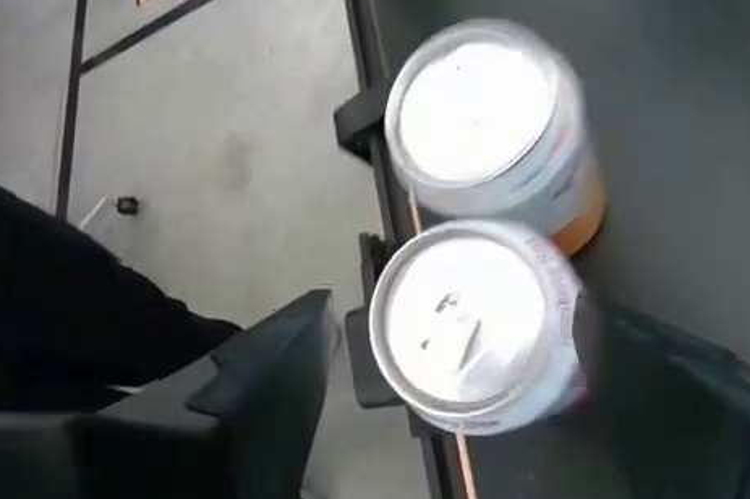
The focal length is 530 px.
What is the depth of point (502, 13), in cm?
32.5
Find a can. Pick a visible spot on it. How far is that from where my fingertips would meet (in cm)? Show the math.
Where the fingertips would meet: pixel (456, 306), depth ≈ 10.9 cm
Can: pixel (478, 295), depth ≈ 15.1 cm
Ahead = object depth − fingertip depth = 15.1 − 10.9 = 4.2 cm
Right of the fingertips ≈ 1.0 cm
Down from the fingertips ≈ 0.4 cm
Total distance = √(ahead² + right² + down²) = √(4.2² + 1.0² + 0.4²) = 4.3 cm
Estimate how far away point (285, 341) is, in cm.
7.8
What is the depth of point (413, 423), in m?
0.28
